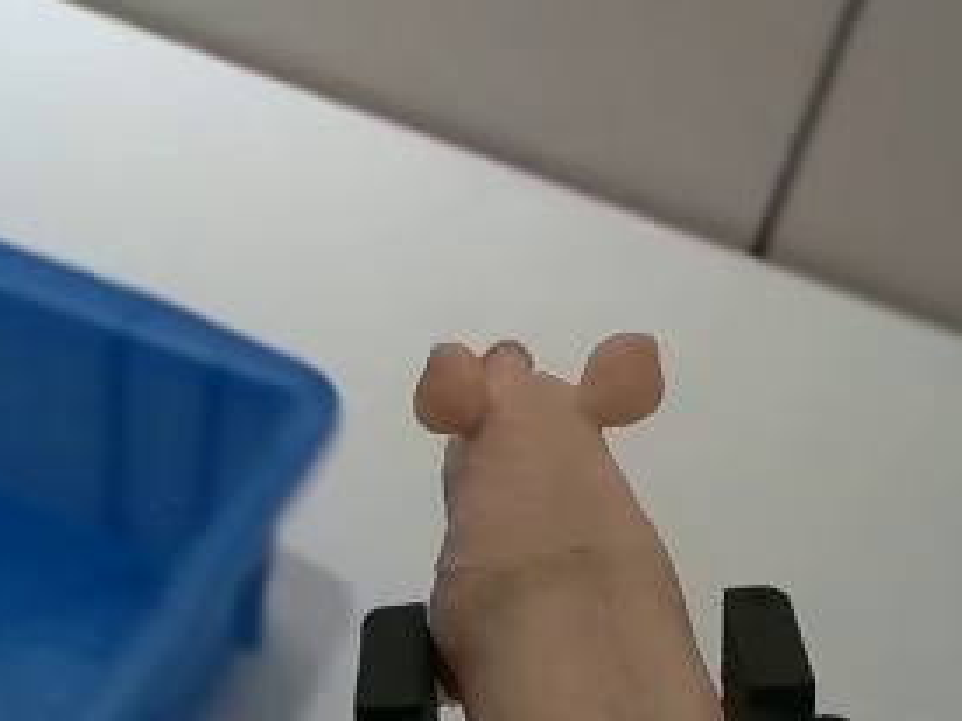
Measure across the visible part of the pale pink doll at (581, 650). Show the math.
Physical size: about 2.9 cm
Endpoints: (449, 682), (691, 624)
Size in pixels = sqrt((691 - 449)^2 + (682 - 624)^2) = 249 px
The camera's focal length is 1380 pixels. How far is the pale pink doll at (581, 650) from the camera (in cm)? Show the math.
Depth = focal length * physical size / size in pixels = 1380 * 2.9 / 249 = 16.1 cm
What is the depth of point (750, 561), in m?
0.396
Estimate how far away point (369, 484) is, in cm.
38.6
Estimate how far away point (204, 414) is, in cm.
31.0
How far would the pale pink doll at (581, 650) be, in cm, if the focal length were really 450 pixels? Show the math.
Depth = focal length * physical size / size in pixels = 450 * 2.9 / 249 = 5.2 cm
